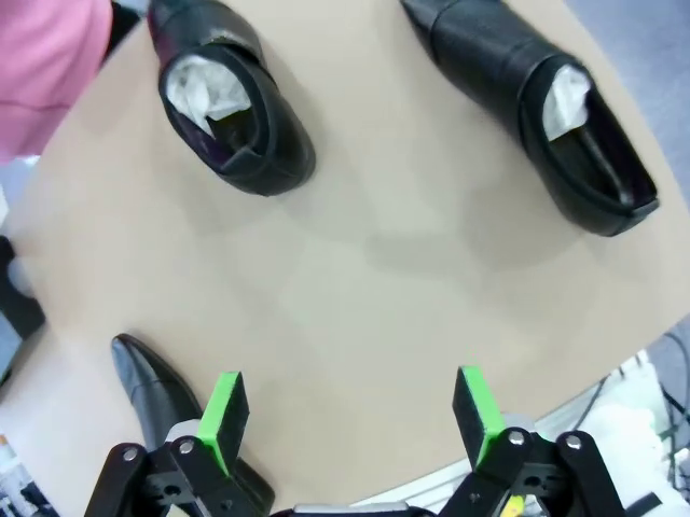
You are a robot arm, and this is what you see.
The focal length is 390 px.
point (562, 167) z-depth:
21.8 cm
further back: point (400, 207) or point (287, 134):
point (400, 207)
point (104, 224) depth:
40.2 cm
